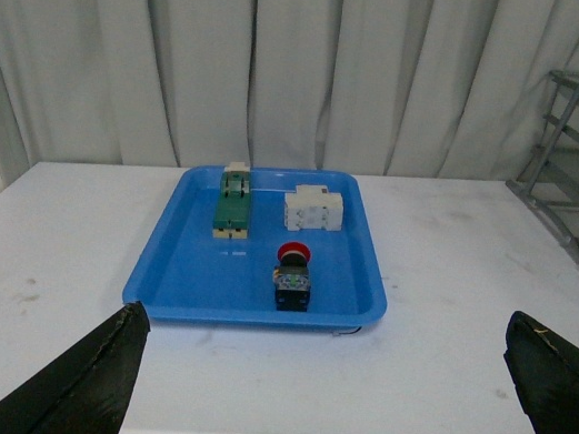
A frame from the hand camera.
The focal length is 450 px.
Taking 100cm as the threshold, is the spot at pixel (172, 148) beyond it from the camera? no
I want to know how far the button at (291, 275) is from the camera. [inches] It's roughly 18.4in from the lens.
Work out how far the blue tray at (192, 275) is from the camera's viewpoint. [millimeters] Approximately 509mm.
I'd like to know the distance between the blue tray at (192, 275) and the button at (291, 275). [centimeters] Around 12.1cm.
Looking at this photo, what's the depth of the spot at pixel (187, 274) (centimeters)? Its depth is about 51.0cm.
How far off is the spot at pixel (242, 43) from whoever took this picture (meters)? Its depth is about 0.616m.
